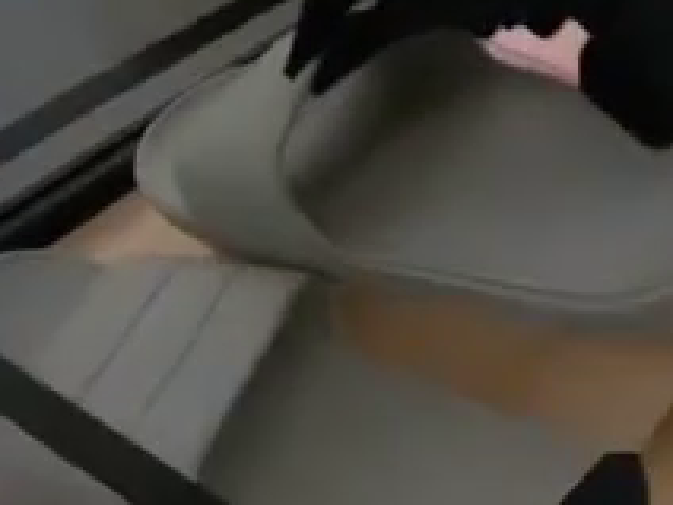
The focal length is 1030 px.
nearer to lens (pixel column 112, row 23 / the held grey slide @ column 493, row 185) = the held grey slide @ column 493, row 185
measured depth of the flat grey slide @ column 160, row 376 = 345 mm
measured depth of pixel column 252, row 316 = 358 mm
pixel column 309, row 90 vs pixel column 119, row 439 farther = pixel column 309, row 90
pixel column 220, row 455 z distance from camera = 335 mm
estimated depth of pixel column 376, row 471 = 351 mm
